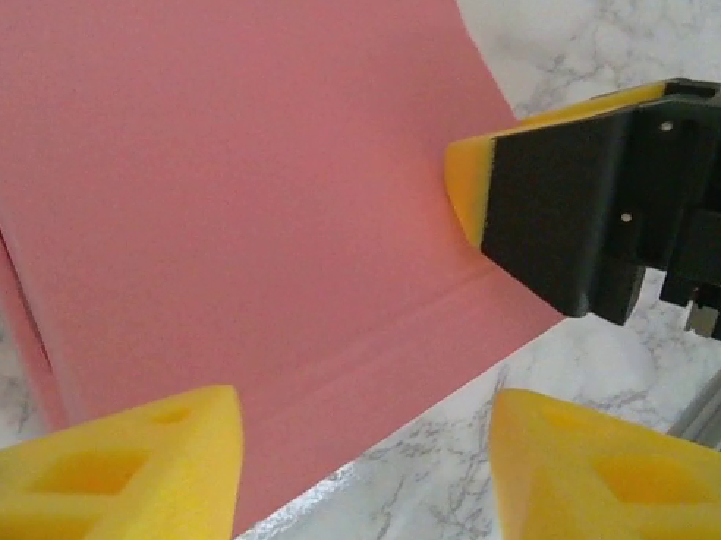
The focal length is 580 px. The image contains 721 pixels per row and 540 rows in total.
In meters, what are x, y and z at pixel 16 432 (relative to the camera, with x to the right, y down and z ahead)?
(-0.096, 0.045, 0.162)

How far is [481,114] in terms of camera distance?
9.37 inches

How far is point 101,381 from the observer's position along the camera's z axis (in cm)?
15.8

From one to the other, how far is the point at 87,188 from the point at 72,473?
107 mm

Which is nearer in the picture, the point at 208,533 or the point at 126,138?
the point at 208,533

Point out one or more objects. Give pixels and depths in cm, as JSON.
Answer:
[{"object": "pink sheet", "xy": [217, 169], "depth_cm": 17.6}]

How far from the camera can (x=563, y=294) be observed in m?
0.17

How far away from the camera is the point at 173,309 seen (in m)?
0.17

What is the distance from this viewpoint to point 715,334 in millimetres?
156

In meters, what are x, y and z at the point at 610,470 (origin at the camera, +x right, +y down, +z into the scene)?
(0.030, 0.024, 0.071)

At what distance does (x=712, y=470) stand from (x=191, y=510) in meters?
0.06

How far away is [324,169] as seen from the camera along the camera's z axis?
0.638ft

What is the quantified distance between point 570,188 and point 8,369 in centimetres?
16.5

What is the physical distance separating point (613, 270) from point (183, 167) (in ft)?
0.42

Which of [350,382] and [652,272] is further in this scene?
[652,272]

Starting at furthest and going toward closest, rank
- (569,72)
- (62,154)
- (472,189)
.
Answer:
(569,72), (472,189), (62,154)

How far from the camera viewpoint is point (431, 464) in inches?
9.68

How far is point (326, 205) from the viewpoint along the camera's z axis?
197 millimetres
